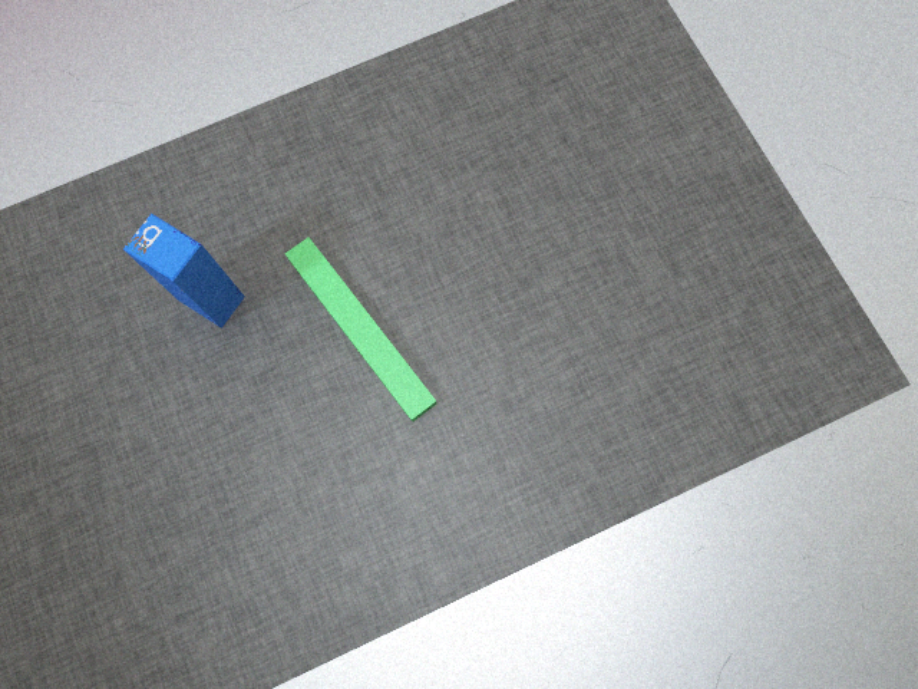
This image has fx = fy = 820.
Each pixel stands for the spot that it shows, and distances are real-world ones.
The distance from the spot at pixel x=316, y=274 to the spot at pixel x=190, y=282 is 7 cm.
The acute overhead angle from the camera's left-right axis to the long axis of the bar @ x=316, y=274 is 53°.
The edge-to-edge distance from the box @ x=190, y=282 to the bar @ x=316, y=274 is 3 cm.
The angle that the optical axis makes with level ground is 74°.
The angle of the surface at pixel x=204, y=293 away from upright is 0°.
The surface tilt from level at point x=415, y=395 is 0°.
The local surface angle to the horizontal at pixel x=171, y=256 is 0°.
